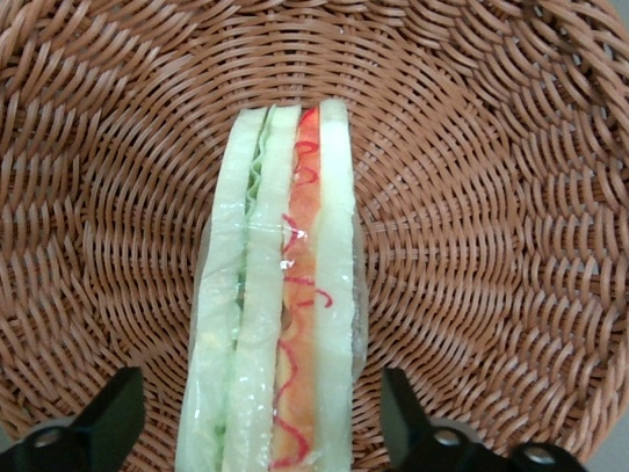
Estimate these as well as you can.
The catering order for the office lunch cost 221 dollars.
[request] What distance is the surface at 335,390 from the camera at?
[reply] 0.129 m.
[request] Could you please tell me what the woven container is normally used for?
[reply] It is normally used for holding or carrying things.
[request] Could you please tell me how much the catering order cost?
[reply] 221 dollars
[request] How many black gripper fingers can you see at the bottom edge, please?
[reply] There are two black gripper fingers.
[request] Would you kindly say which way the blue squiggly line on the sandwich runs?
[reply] The squiggly line is red, not blue.
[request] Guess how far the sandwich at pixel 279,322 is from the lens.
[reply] 0.136 m.
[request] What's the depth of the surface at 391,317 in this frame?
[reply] 0.225 m.
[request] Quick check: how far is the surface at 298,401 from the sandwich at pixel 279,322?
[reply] 0.023 m.
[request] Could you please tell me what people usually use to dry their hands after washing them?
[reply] A towel
